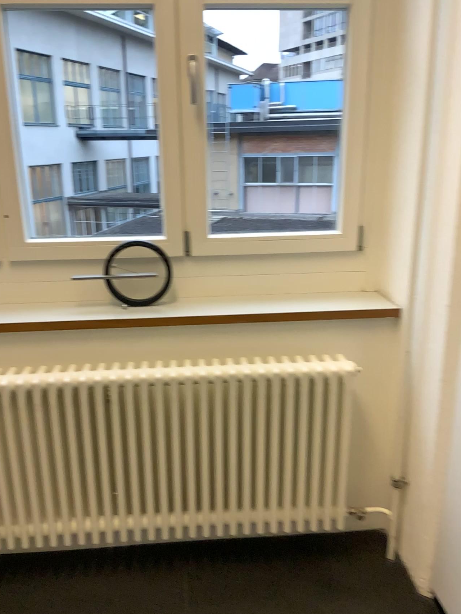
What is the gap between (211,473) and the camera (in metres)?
1.87

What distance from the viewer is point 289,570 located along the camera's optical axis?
195 centimetres

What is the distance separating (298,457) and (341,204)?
0.90 metres

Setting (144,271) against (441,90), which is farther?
(144,271)

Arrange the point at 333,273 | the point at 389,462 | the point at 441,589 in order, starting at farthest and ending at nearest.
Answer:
the point at 333,273 > the point at 389,462 > the point at 441,589

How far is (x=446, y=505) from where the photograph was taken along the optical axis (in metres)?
1.66

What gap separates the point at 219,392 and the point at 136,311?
1.29 feet

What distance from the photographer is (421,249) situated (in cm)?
176

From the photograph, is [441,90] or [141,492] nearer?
[441,90]

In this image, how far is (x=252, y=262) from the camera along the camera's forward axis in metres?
2.05

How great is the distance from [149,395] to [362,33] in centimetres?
135

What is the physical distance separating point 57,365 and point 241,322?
61 centimetres

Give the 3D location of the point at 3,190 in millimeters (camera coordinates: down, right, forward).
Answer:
(-382, -743, 1868)

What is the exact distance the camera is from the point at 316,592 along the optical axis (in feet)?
6.10

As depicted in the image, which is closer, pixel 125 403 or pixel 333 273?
pixel 125 403

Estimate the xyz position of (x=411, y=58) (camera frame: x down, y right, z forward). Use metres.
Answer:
(-0.74, 0.54, 1.73)

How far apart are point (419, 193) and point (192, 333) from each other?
2.78 feet

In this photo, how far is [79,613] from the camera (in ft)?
5.86

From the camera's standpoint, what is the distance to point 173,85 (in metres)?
1.85

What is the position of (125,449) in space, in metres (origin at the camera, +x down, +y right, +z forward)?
(0.45, -0.34, 1.82)

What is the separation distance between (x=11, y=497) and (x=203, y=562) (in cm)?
69

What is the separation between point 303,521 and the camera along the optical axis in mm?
1922

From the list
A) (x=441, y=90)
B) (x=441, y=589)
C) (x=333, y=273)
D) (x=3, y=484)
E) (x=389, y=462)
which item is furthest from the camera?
(x=333, y=273)
